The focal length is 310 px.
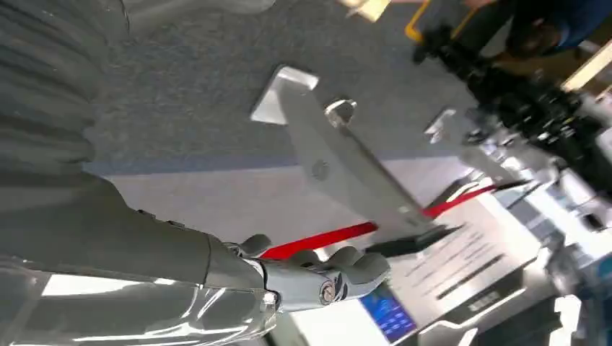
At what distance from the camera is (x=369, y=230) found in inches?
48.64

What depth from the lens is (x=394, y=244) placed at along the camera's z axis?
3.752ft

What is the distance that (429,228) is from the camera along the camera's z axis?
1.181 meters
